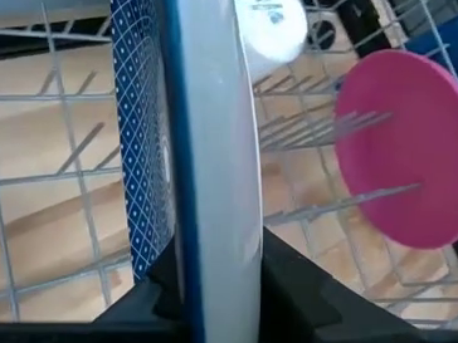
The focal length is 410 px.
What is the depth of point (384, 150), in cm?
41.5
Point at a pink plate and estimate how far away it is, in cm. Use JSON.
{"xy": [425, 148], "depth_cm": 37.3}
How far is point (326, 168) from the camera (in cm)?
52.5
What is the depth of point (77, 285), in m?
0.340
